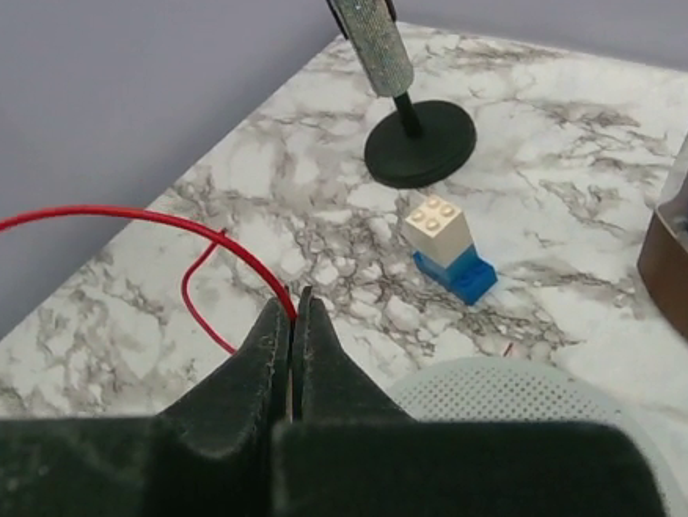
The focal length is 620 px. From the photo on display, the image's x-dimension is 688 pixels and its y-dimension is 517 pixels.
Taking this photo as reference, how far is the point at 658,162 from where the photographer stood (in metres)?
0.516

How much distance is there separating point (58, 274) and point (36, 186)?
11.9cm

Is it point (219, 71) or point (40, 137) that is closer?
point (40, 137)

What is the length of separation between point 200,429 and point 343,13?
424 millimetres

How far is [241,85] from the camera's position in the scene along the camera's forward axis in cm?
81.1

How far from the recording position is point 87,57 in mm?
666

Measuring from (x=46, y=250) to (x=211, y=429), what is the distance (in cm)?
73.5

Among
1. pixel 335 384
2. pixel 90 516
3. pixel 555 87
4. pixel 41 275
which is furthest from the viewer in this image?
pixel 41 275

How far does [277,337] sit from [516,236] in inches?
17.13

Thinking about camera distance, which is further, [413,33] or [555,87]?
[413,33]

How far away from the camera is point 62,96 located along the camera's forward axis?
2.184 ft

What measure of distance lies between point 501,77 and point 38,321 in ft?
1.907

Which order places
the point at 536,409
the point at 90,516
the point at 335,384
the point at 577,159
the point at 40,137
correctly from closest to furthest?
the point at 90,516 < the point at 335,384 < the point at 536,409 < the point at 577,159 < the point at 40,137

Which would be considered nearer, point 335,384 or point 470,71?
point 335,384

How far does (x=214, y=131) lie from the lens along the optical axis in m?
0.811

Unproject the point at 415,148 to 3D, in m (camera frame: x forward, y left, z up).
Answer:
(0.609, -0.070, 0.109)

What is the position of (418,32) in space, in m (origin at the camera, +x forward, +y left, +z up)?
(0.769, -0.094, 0.286)

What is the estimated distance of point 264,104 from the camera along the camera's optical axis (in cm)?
79.4

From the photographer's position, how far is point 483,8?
2.303 ft

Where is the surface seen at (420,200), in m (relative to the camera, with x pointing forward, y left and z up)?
(0.588, -0.072, 0.056)

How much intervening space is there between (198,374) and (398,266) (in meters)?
0.203

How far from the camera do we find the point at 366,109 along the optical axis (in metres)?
0.709

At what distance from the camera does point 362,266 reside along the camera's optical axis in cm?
56.3
